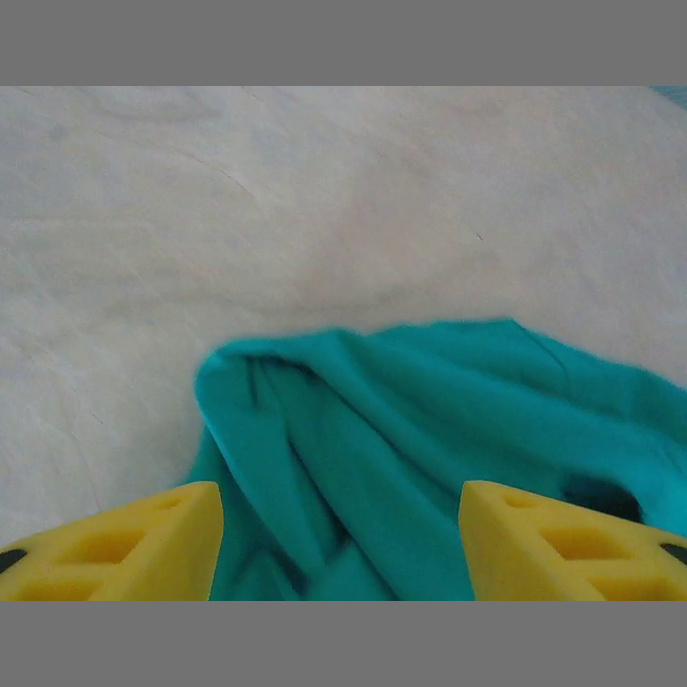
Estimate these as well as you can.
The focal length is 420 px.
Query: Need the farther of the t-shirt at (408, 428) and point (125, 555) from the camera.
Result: t-shirt at (408, 428)
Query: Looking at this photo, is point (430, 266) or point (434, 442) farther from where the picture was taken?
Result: point (430, 266)
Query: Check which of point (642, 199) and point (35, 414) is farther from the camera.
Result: point (642, 199)
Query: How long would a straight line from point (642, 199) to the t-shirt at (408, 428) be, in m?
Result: 0.367
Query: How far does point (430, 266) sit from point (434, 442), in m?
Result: 0.127
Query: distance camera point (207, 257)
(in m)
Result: 0.224
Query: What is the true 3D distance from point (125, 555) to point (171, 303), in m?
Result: 0.158
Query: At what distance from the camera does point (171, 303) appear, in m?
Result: 0.211
